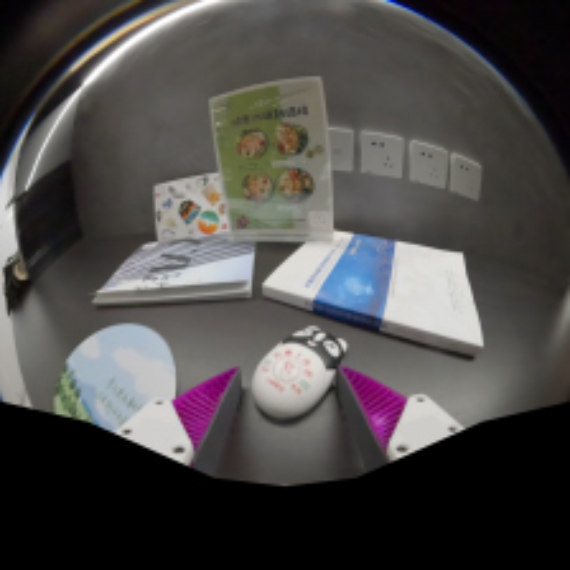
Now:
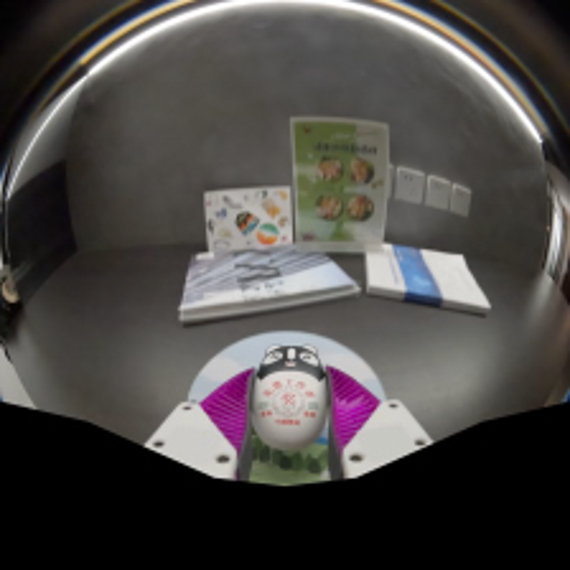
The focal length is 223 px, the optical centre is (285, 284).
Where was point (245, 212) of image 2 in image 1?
[187, 201]
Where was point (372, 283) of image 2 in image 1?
[269, 282]
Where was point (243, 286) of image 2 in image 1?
[148, 276]
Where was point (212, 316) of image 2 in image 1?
[111, 301]
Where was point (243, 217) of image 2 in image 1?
[185, 206]
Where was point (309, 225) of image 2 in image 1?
[239, 210]
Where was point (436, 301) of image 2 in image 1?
[369, 320]
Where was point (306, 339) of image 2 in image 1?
[152, 337]
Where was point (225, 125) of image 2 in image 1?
[172, 119]
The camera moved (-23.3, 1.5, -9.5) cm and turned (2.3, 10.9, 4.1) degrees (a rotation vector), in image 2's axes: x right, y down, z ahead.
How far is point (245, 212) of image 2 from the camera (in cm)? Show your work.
Same point in image 1: (187, 201)
Lens distortion: too large to triangulate
Estimated depth ≈ 51.5 cm
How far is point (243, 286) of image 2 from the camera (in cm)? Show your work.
Same point in image 1: (148, 276)
Lens distortion: too large to triangulate
Estimated depth ≈ 38.7 cm
